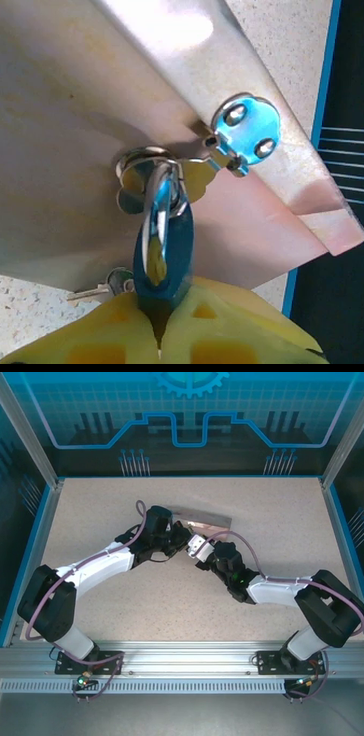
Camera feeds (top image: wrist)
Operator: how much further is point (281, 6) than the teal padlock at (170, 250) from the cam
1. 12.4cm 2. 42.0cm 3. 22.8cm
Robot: 2
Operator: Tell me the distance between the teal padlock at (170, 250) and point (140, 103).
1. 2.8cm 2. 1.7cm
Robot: 1
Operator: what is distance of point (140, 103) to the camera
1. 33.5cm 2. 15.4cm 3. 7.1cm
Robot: 3
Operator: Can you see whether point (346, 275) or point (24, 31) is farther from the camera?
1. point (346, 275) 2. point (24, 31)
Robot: 1
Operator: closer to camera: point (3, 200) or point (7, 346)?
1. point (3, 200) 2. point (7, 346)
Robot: 1
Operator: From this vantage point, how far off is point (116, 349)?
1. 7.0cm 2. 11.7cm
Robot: 1
